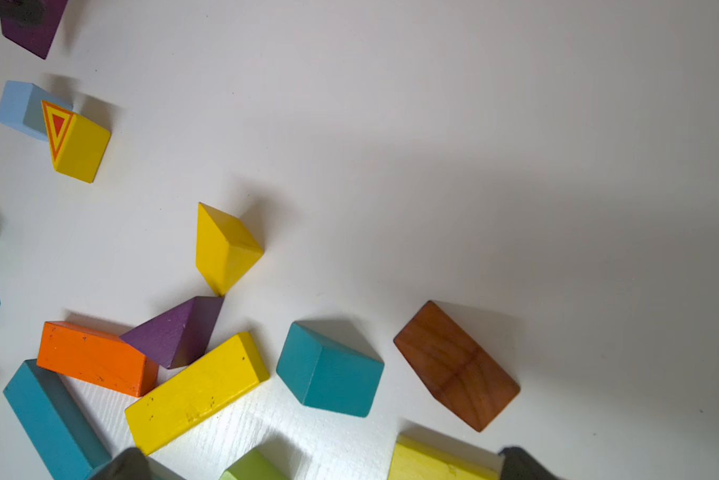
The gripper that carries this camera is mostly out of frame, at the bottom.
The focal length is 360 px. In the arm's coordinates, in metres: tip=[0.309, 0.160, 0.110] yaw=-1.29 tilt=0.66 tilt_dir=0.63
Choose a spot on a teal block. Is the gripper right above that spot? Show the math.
Teal block: at (326, 372)
Going straight down, the gripper lands at: (366, 399)
Offset right in the picture ≈ -0.017 m
Offset up in the picture ≈ 0.015 m
Picture right, in the arm's axes = (cos(yaw), sin(yaw)) = (cos(-1.29), sin(-1.29)) = (0.277, -0.961)
Picture up, in the arm's axes = (-sin(yaw), cos(yaw)) = (0.961, 0.277)
Move = offset right × picture right + offset up × picture up = -0.017 × (0.277, -0.961) + 0.015 × (0.961, 0.277) = (0.010, 0.020) m
Target = tip + move = (0.309, 0.160) + (0.010, 0.020) = (0.319, 0.180) m
Distance to move = √(0.010² + 0.020²) = 0.022 m
Lined up (within 0.02 m)? 0.022 ≥ 0.02, so no
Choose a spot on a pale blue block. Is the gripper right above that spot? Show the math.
Pale blue block: at (19, 112)
Going straight down, the gripper lands at: (366, 399)
Offset right in the picture ≈ -0.244 m
Offset up in the picture ≈ 0.176 m
Picture right, in the arm's axes = (cos(yaw), sin(yaw)) = (cos(-1.29), sin(-1.29)) = (0.277, -0.961)
Picture up, in the arm's axes = (-sin(yaw), cos(yaw)) = (0.961, 0.277)
Move = offset right × picture right + offset up × picture up = -0.244 × (0.277, -0.961) + 0.176 × (0.961, 0.277) = (0.102, 0.283) m
Target = tip + move = (0.309, 0.160) + (0.102, 0.283) = (0.411, 0.443) m
Distance to move = √(0.102² + 0.283²) = 0.301 m
Lined up (within 0.02 m)? 0.301 ≥ 0.02, so no
